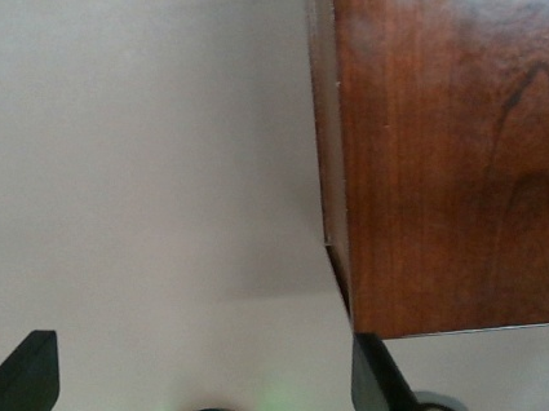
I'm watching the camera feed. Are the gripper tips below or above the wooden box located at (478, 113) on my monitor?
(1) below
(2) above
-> 1
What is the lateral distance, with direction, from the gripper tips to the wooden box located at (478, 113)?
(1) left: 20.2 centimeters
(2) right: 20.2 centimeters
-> 2
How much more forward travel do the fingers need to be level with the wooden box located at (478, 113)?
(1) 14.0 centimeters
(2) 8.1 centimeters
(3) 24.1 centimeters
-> 3
